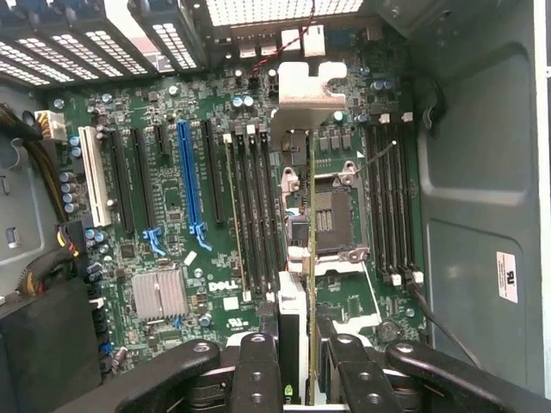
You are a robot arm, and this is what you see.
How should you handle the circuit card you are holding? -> Gently, by its edges
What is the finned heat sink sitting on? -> The finned heat sink is sitting on the motherboard.
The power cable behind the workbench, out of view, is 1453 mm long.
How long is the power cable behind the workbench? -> The power cable behind the workbench is 1453 mm long.
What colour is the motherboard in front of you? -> Green
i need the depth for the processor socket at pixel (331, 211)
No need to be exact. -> Approx. 310 millimetres.
